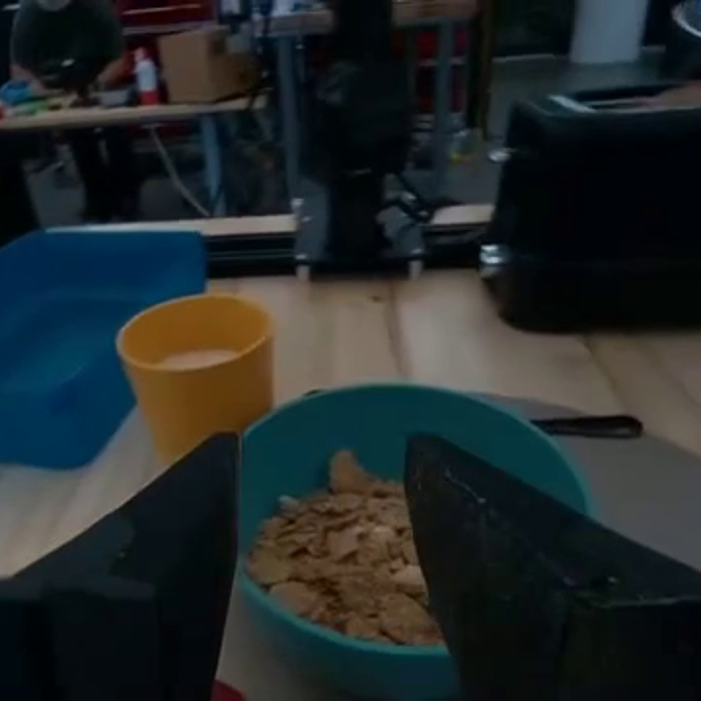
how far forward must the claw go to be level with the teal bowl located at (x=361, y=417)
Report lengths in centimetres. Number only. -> 19.4
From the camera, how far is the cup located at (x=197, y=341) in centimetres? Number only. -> 35.0
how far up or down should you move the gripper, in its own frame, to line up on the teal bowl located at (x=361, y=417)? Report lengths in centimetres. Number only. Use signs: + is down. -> 8.3
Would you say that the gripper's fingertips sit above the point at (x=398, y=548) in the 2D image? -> yes
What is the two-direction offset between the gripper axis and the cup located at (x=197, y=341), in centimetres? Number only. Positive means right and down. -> -5.5, 5.7
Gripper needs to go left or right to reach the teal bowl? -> right
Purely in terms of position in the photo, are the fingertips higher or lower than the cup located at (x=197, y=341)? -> lower
